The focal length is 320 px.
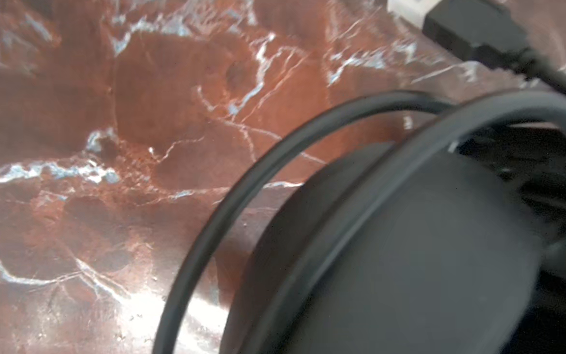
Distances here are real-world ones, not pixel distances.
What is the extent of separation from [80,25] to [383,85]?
0.425 feet

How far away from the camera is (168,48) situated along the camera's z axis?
4.72 inches

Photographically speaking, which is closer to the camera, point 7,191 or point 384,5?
point 7,191

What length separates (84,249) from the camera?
0.399ft

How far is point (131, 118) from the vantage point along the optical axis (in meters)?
0.12

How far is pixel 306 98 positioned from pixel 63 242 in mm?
118

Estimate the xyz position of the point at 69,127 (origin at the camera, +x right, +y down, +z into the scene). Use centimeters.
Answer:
(-8.0, -1.7, 11.0)

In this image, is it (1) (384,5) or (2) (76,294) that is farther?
(1) (384,5)

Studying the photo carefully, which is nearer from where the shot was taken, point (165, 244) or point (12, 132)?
point (12, 132)

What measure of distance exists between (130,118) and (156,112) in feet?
0.03

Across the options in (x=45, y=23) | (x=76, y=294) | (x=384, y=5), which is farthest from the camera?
(x=384, y=5)

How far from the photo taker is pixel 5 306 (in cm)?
11.3

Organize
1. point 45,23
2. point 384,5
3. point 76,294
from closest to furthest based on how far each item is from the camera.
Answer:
point 45,23, point 76,294, point 384,5

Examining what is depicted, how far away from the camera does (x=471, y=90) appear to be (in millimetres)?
188

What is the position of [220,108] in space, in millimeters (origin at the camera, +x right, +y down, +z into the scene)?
(-26, -26, 134)

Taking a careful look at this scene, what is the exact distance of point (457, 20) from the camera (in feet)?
0.43

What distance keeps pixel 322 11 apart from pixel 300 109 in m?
0.04

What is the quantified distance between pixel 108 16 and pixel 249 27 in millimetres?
53

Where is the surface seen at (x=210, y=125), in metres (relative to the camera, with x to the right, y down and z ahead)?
(-0.031, -0.020, 0.133)

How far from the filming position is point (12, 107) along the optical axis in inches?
3.97

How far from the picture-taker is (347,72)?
0.15 metres

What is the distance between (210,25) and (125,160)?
0.194 ft

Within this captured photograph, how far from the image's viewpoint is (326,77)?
15.1cm
